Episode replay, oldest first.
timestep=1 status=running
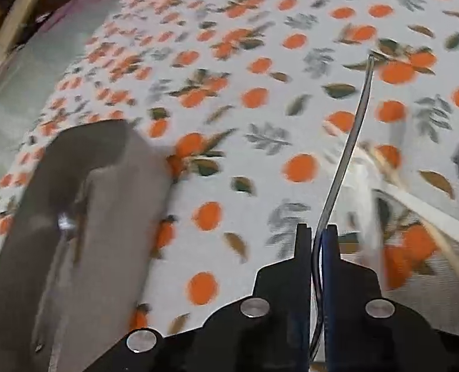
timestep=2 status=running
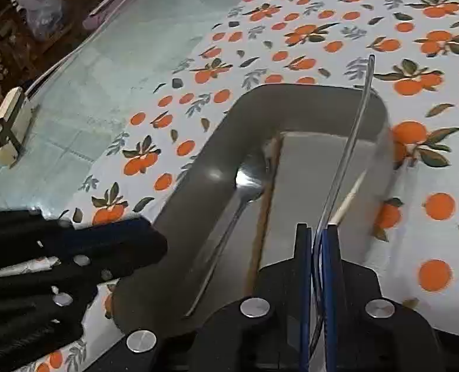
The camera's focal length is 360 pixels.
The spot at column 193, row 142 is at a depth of 36.6 centimetres.
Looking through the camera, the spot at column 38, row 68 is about 142.8 centimetres away.
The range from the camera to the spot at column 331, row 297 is 8.7 centimetres.
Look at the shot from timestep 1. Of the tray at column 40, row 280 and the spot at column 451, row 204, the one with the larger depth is the tray at column 40, row 280.
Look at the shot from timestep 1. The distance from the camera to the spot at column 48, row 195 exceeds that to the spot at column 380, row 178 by 10.4 centimetres.
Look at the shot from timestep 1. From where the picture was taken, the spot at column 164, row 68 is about 37.5 centimetres away.
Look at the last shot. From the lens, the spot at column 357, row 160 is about 26.1 centimetres away.
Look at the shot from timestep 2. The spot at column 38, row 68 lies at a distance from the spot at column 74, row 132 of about 117.4 centimetres.
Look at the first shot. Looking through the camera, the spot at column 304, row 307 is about 8.4 centimetres away.
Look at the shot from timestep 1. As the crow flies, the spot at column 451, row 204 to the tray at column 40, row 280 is 31.7 centimetres.
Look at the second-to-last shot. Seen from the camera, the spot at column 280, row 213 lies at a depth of 21.4 centimetres.
